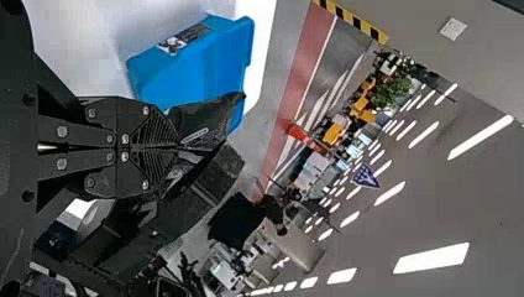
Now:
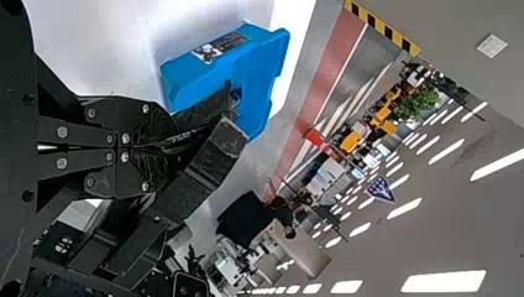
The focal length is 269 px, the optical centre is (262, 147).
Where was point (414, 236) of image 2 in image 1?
[401, 219]
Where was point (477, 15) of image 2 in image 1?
[436, 0]
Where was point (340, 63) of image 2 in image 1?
[314, 58]
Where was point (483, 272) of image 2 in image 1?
[467, 245]
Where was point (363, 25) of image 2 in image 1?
[333, 18]
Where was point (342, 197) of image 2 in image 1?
[330, 189]
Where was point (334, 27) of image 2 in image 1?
[304, 22]
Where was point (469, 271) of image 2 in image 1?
[453, 245]
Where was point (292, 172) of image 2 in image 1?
[278, 169]
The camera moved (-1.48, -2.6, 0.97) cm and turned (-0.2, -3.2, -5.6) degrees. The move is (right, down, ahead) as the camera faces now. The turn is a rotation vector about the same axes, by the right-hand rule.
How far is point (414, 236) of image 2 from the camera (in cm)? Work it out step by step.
Same point in image 1: (401, 219)
Lens distortion: small
Corrected for the turn = (401, 219) rotated by (0.2, 3.2, 5.6) degrees = (412, 235)
Shift in x = 412 - 414 = -2 px, too small to triangulate
Depth by eye ≈ 399.5 cm
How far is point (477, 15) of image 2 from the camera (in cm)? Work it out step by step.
Same point in image 1: (436, 0)
Lens distortion: small
Corrected for the turn = (436, 0) rotated by (0.2, 3.2, 5.6) degrees = (473, 12)
Shift in x = 473 - 477 = -4 px, too small to triangulate
Depth by eye ≈ 180.2 cm
